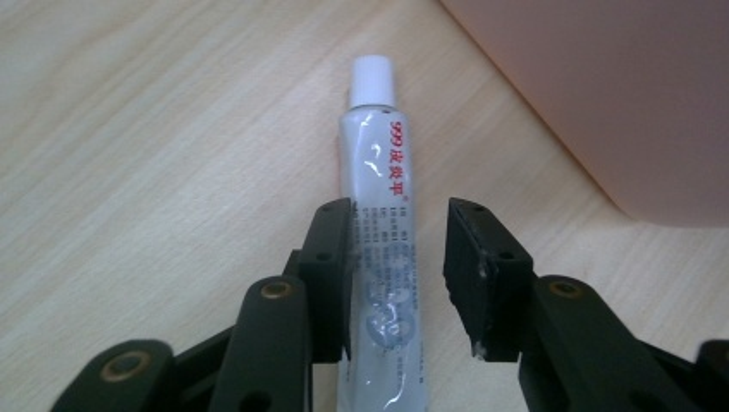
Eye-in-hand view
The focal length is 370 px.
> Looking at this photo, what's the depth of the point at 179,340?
~11.6 centimetres
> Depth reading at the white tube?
~11.1 centimetres
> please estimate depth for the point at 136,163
~11.7 centimetres
